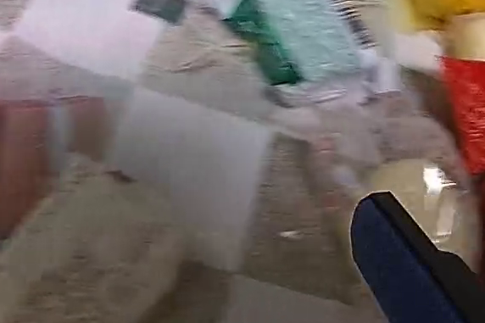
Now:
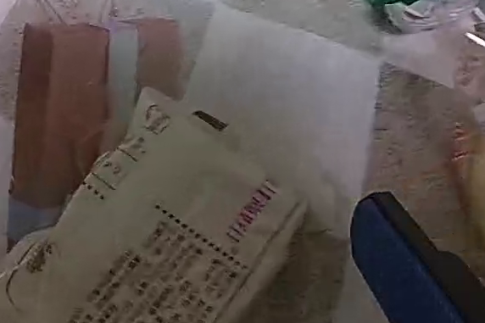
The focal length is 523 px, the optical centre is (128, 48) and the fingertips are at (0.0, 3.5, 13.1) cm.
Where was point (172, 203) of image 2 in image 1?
[89, 237]
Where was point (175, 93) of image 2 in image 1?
[97, 156]
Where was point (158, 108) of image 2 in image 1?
[84, 167]
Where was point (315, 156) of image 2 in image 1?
[207, 206]
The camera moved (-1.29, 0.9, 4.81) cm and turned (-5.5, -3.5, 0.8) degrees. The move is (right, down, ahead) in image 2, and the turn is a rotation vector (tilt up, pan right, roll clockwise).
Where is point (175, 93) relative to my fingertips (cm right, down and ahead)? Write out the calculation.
Same point in image 1: (97, 156)
Lens distortion: small
Corrected for the turn = (97, 156) rotated by (5.5, 3.5, -0.8) degrees = (130, 105)
Disparity in x = 130 - 175 = -45 px
Pixels from centre = 130 - 128 = 2 px
Depth = (focal length * move right - pixels from centre * move ahead) / disparity = (523 * (-1.29) - 2 * 4.81) / (-45) = (-674.67 - 9.62) / (-45) = -684.29 / (-45) = 15.2 cm
Right of the camera = (x - centre x) * depth / focal length = (175 - 128) * 15.2 / 523 = 1.4 cm
Down from the camera = (y - centre y) * depth / focal length = (93 - 48) * 15.2 / 523 = 1.3 cm
From the fingertips = (right, down, depth) - fingertips = (1.4, 1.3, 15.2) - (0.0, 3.5, 13.1) = (1.4, -2.2, 2.1) cm
Between the fingers? no
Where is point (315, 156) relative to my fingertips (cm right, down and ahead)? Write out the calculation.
Same point in image 1: (207, 206)
Lens distortion: too large to triangulate
Estimated depth ~ 14.9 cm
Right of the camera ~ 5.7 cm
Down from the camera ~ 3.3 cm
From the fingertips = (right, down, depth) - fingertips = (5.7, 3.3, 14.9) - (0.0, 3.5, 13.1) = (5.7, -0.2, 1.8) cm
Between the fingers? no
